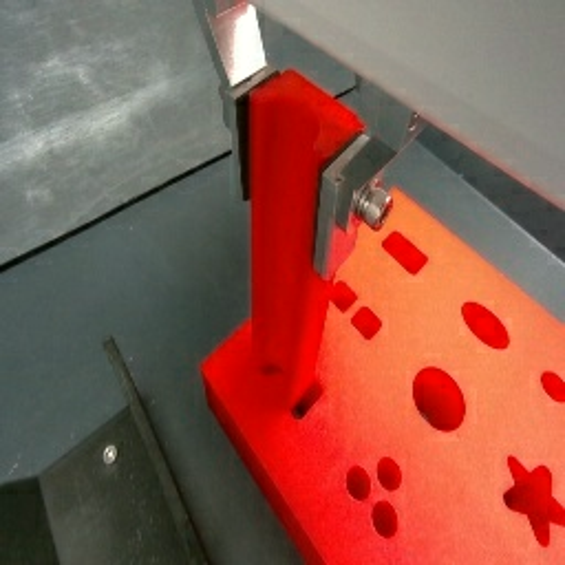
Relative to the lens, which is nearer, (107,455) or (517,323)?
(107,455)

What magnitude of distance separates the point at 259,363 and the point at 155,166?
9.26 inches

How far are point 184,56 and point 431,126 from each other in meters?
0.318

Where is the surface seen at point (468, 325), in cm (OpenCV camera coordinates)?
(16.0, 2.7, 28.4)

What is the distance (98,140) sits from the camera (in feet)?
1.179

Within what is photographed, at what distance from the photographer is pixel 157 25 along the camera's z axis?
386mm

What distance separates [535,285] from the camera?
0.350m

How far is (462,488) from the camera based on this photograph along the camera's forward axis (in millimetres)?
208

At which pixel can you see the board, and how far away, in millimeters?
[464, 420], 228 millimeters

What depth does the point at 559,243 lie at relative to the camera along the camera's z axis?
367 millimetres

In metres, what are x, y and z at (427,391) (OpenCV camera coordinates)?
(0.115, 0.063, 0.261)

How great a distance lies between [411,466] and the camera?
0.213 m

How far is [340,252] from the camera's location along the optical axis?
0.133 metres

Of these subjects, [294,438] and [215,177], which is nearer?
[294,438]

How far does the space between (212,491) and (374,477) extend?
11.5cm

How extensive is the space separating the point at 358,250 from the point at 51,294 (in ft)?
0.932

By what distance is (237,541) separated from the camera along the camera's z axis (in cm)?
23.3
